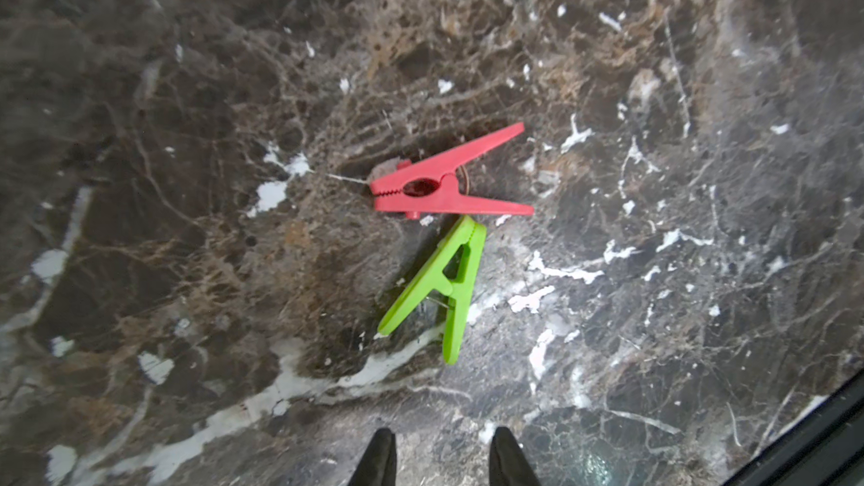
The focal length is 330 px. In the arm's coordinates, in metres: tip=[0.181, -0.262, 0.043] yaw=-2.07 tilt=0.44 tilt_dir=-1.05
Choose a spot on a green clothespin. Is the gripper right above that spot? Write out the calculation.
Green clothespin: pixel (467, 235)
Where the gripper would land: (421, 393)
Offset right in the image: about 0.015 m
Offset up in the image: about 0.056 m
Image right, in the arm's axes = (cos(yaw), sin(yaw)) = (cos(-2.07), sin(-2.07)) = (-0.479, -0.878)
Image up, in the arm's axes = (-sin(yaw), cos(yaw)) = (0.878, -0.479)
Move = offset right * image right + offset up * image up = 0.015 * (-0.479, -0.878) + 0.056 * (0.878, -0.479) = (0.042, -0.040) m
New position = tip + move = (0.181, -0.262) + (0.042, -0.040) = (0.223, -0.302) m
Length of the move = sqrt(0.042^2 + (-0.040)^2) = 0.058 m
Lined up (within 0.02 m)? 0.058 >= 0.02, so no
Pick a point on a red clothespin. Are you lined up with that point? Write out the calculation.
Red clothespin: pixel (434, 170)
Where the gripper would land: (421, 393)
Offset right in the image: about 0.002 m
Offset up in the image: about 0.076 m
Image right, in the arm's axes = (cos(yaw), sin(yaw)) = (cos(-2.07), sin(-2.07)) = (-0.479, -0.878)
Image up, in the arm's axes = (-sin(yaw), cos(yaw)) = (0.878, -0.479)
Move = offset right * image right + offset up * image up = 0.002 * (-0.479, -0.878) + 0.076 * (0.878, -0.479) = (0.066, -0.038) m
New position = tip + move = (0.181, -0.262) + (0.066, -0.038) = (0.247, -0.300) m
Length of the move = sqrt(0.066^2 + (-0.038)^2) = 0.076 m
Lined up (within 0.02 m)? 0.076 >= 0.02, so no
